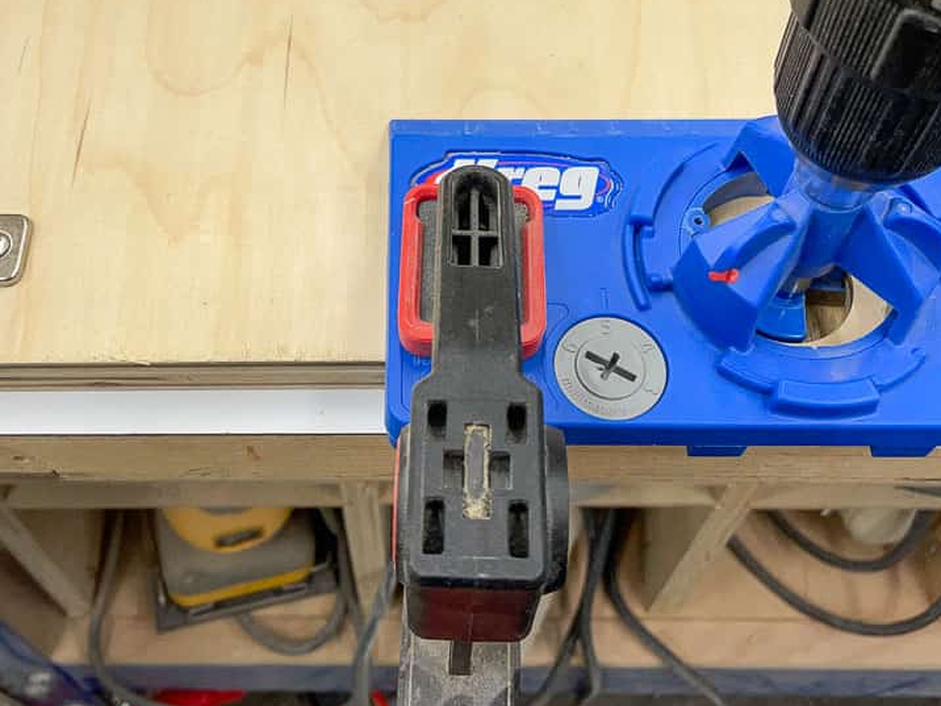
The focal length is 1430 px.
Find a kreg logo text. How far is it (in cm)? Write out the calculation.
Location: (542, 178)
Edge pixels: (418, 170), (617, 191)
Apparent size = sqrt((617 - 418)^2 + (191 - 170)^2) = 200 px
Actual size: about 5.0 cm
Depth = focal length * actual size / apparent size = 1430 * 5.0 / 200 = 35.8 cm
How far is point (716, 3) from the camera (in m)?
0.41
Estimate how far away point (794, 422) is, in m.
0.33
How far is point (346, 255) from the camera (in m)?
0.37
